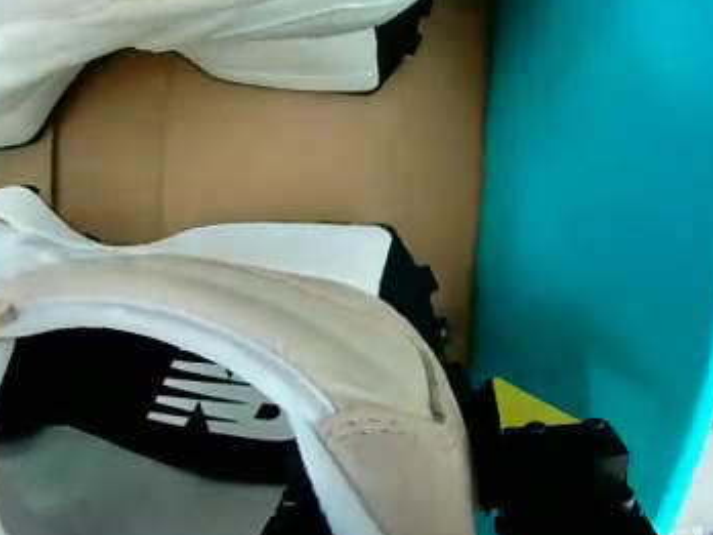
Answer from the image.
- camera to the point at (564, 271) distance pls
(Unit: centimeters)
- 11.9cm
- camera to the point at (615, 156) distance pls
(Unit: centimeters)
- 9.2cm
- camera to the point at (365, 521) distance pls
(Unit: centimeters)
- 6.0cm
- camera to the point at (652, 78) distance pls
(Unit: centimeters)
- 7.5cm
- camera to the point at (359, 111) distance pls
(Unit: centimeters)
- 17.6cm
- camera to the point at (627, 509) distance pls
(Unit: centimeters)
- 5.7cm
